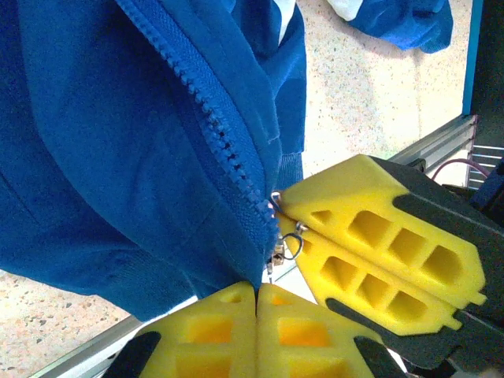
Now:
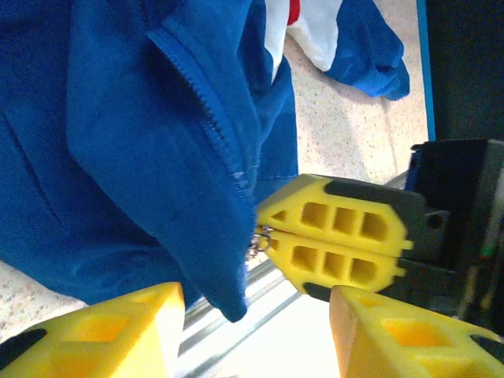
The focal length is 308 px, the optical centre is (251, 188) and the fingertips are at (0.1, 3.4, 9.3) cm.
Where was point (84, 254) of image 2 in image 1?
[65, 252]
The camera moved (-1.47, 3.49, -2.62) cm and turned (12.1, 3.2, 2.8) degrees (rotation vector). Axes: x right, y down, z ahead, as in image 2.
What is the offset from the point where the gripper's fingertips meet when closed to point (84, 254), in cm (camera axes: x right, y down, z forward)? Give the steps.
Same point in image 1: (65, 252)
Lens distortion: small
With the camera's turn undone = (65, 252) rotated by (-12.1, -3.2, -2.8) degrees = (31, 339)
Shift in y = 339 - 254 = 85 px
Pixels from centre = 339 - 188 = 151 px
Depth = (focal length * move down - pixels from centre * move ahead) / shift = (308 * 3.49 - 151 * (-2.62)) / 85 = (1074.92 - (-395.62)) / 85 = 1470.54 / 85 = 17.3 cm
Right of the camera ≈ -9.5 cm
Down from the camera ≈ 3.8 cm
Offset = (right, down, depth) - fingertips = (-9.5, 3.8, 17.3) - (0.1, 3.4, 9.3) = (-9.6, 0.4, 8.0) cm
If I closed now, would that point be between the fingertips? no
